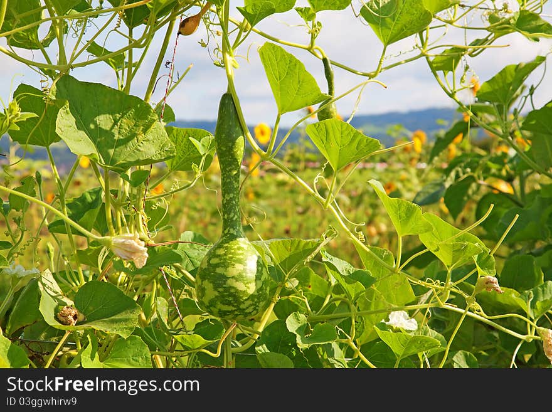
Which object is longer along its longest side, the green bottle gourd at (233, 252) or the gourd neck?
green bottle gourd

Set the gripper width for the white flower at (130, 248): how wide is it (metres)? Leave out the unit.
0.04

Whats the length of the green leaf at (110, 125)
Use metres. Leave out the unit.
0.17

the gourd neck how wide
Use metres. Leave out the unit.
0.03

